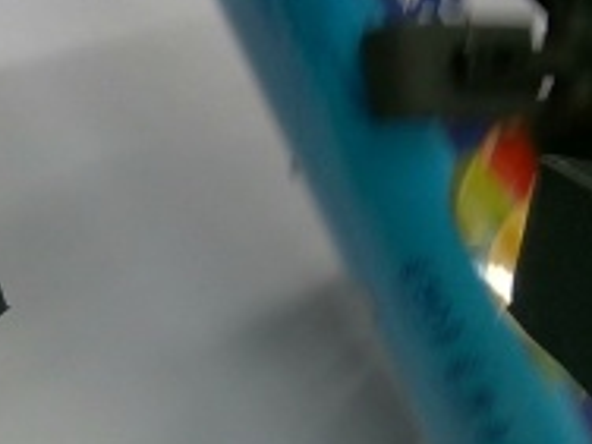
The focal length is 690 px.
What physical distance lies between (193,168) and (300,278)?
0.07 m

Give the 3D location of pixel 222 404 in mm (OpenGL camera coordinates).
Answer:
(-28, -69, -253)

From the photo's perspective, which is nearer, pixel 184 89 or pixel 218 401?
pixel 218 401

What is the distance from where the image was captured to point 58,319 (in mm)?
237

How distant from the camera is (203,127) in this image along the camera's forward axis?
0.33m

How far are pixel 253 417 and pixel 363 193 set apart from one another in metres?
0.11

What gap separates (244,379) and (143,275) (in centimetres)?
5.7

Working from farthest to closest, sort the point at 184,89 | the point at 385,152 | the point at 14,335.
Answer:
the point at 184,89 → the point at 14,335 → the point at 385,152

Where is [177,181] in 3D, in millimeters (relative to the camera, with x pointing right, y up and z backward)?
(-53, 18, -299)

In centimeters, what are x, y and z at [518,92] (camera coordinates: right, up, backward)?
(5.0, 2.9, -16.4)

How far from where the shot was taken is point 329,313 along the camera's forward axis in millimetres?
304

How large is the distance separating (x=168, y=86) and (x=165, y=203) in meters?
0.07

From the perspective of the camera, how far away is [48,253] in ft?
0.81

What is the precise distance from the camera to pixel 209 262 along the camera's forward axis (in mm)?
285

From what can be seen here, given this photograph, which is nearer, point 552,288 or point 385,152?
point 552,288

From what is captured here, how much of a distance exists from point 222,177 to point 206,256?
45 mm

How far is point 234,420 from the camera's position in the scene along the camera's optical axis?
25.3 centimetres

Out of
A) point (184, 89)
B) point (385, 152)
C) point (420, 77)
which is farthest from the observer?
point (184, 89)

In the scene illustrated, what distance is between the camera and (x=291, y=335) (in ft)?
0.94

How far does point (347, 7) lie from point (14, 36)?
183 mm

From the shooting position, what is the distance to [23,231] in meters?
0.25

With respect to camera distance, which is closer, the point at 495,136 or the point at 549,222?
the point at 549,222

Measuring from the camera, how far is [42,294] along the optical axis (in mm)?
239
